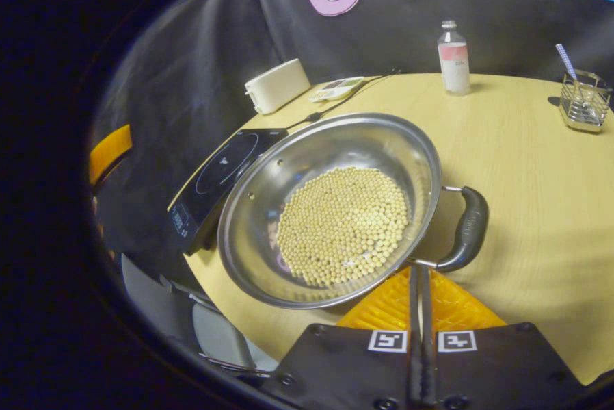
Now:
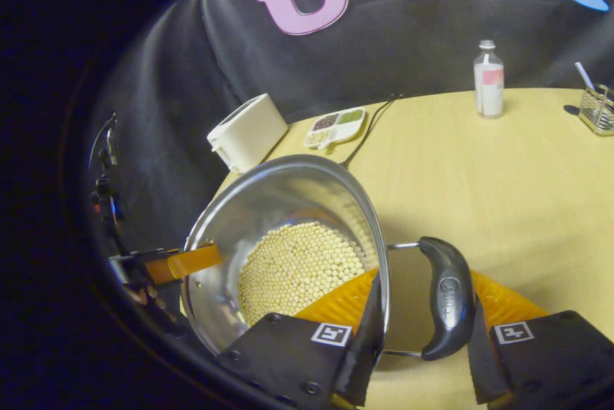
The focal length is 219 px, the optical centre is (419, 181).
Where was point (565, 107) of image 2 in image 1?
[549, 98]
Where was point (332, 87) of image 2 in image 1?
[350, 59]
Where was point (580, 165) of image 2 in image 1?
[509, 145]
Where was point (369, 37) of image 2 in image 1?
[378, 21]
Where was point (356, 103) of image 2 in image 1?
[366, 74]
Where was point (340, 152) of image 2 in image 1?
[326, 108]
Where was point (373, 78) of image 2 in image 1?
[381, 55]
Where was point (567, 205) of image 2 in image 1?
[452, 174]
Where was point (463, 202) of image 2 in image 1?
hidden
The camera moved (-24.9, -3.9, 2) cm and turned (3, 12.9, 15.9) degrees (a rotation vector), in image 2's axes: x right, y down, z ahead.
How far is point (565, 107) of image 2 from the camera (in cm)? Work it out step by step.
Same point in image 1: (549, 98)
Lens distortion: too large to triangulate
Depth by eye ≈ 45.6 cm
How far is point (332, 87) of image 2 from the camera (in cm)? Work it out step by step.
Same point in image 1: (350, 59)
Lens distortion: too large to triangulate
Depth by eye ≈ 57.3 cm
